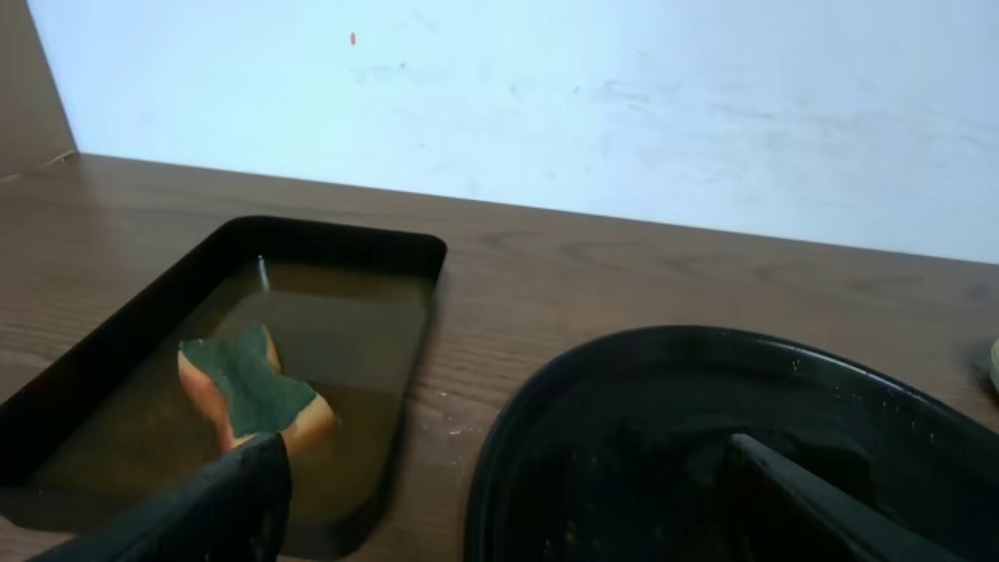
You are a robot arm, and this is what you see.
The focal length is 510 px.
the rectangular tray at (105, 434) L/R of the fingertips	Left
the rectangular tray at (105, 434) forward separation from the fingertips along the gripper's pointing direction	14.0 cm
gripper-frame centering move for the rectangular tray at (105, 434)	Left 21.9 cm; down 12.5 cm
